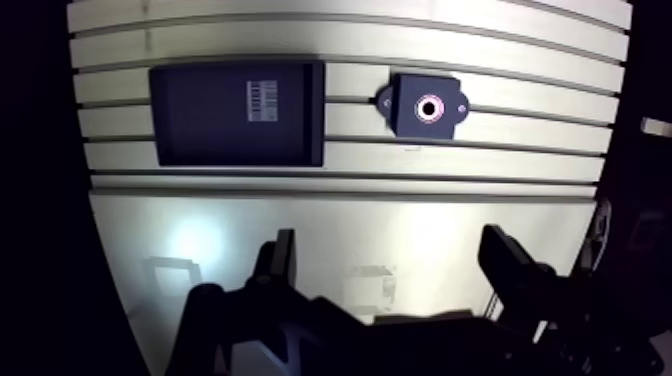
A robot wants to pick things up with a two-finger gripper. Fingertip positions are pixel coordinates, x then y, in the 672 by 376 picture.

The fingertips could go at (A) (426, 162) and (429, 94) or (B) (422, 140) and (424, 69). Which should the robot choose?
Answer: B

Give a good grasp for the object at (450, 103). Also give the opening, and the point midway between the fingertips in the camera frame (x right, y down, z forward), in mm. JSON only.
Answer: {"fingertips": [[421, 140], [426, 69]], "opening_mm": 90, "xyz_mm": [125, -106, 450]}

